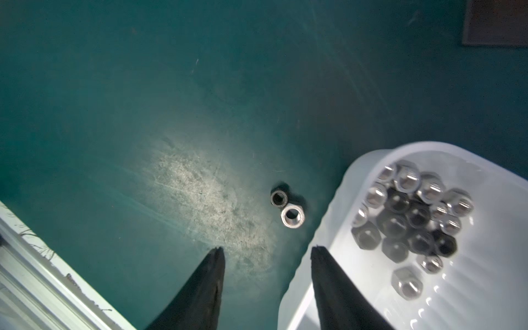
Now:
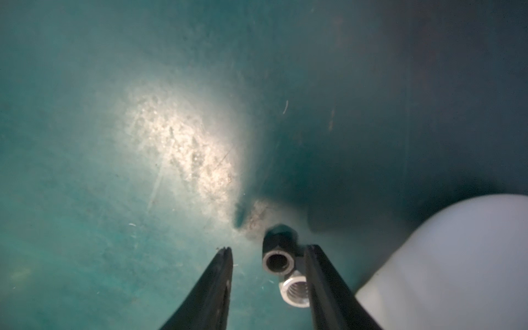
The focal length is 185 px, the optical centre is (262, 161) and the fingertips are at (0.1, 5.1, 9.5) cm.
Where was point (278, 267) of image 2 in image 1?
[279, 201]
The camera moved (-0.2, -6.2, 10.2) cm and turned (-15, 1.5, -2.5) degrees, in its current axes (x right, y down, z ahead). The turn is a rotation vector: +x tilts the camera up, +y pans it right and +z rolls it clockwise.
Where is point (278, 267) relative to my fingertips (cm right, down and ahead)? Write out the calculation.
Match in image 1: (279, 201)
Lens distortion: small
Without the rotation = (279, 201) rotated by (15, -1.5, 2.5) degrees = (273, 153)
Parallax in y = 153 - 267 = -114 px
Pixels from centre = 153 - 161 = -8 px
Depth = (focal length × move down - pixels from centre × move ahead) / parallax = (185 × (-6.2) - (-8) × 10.2) / (-114) = (-1147 - (-81.6)) / (-114) = -1065.4 / (-114) = 9.3 cm
Right of the camera ≈ 0.8 cm
Down from the camera ≈ 5.0 cm
Offset = (right, down, depth) - fingertips = (0.8, 5.0, 9.3) - (0.1, 5.1, 9.5) = (0.7, -0.1, -0.2) cm
Would the fingertips close on that exact spot? yes
